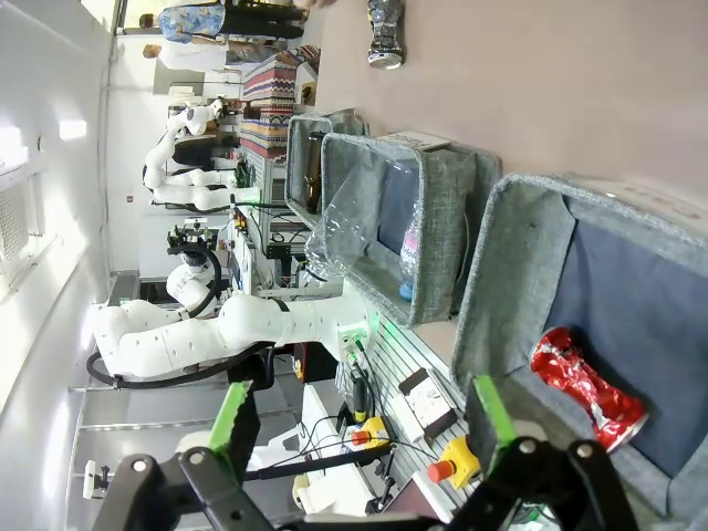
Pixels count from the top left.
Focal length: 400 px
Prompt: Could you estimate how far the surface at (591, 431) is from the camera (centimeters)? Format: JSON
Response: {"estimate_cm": 31.0}

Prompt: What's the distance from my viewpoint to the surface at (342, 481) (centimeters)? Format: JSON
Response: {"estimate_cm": 102.7}

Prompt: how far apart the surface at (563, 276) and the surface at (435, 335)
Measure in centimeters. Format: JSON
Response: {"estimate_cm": 25.6}

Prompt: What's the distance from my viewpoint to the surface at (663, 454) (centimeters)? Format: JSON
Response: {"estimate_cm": 23.8}

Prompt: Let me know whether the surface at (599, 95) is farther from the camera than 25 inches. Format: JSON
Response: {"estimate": false}

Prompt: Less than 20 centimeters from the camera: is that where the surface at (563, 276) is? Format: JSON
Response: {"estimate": false}

